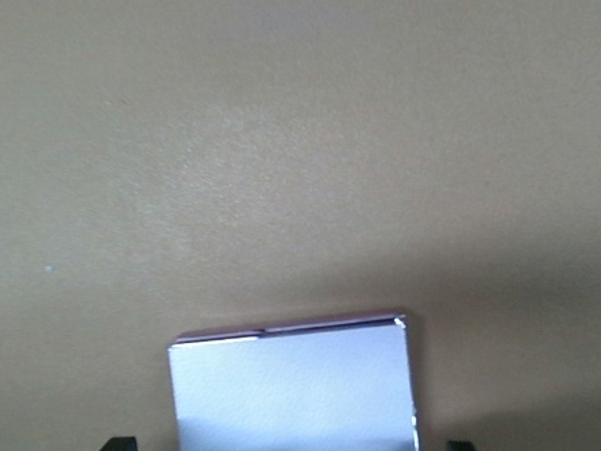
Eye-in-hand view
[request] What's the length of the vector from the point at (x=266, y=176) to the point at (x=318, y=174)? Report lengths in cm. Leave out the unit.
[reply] 1.7
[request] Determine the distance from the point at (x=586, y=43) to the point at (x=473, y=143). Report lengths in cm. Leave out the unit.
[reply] 4.6
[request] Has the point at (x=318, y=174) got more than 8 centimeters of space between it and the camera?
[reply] Yes
